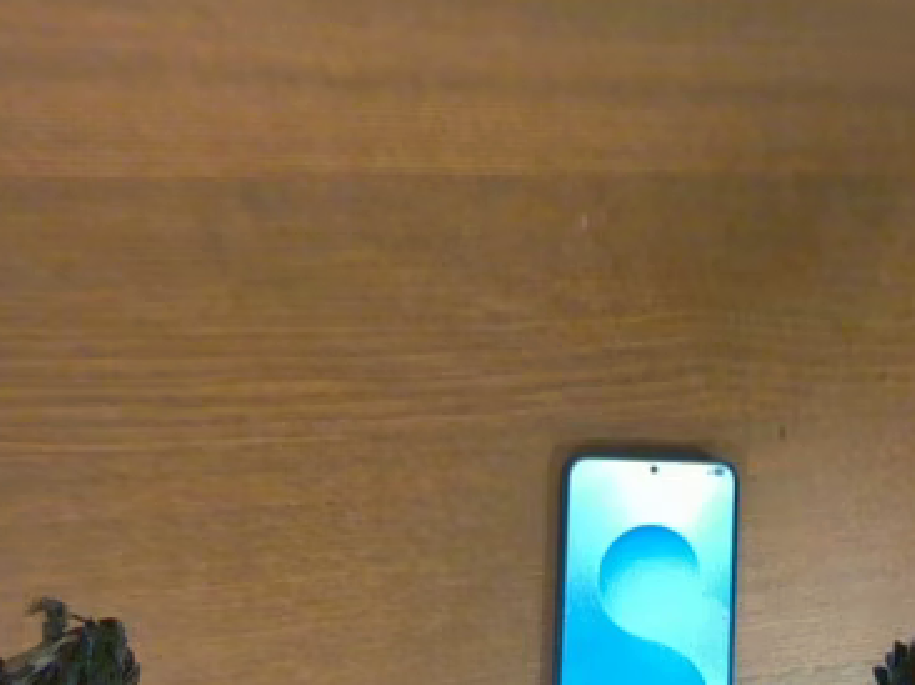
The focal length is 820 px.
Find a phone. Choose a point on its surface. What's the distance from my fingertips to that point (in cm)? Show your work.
Where the fingertips would meet: pixel (515, 681), depth ~ 9.5 cm
Phone: pixel (653, 508), depth ~ 33.6 cm
Forward = object depth - fingertip depth = 33.6 - 9.5 = 24.1 cm
Right of the fingertips ~ 5.4 cm
Down from the fingertips ~ 1.4 cm
Distance = sqrt(forward**2 + right**2 + down**2) = sqrt(24.1**2 + 5.4**2 + 1.4**2) = 24.7 cm
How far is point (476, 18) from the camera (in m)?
0.34
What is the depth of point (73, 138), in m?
0.31
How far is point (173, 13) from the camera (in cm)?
31.8
